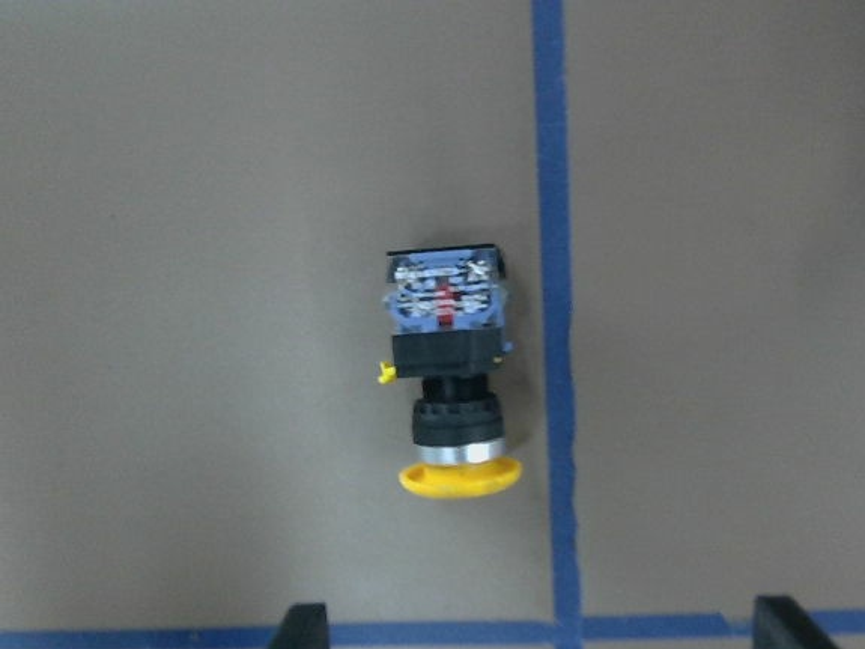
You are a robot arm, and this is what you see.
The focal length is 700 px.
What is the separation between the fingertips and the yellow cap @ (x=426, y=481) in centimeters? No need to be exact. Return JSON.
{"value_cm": 7}
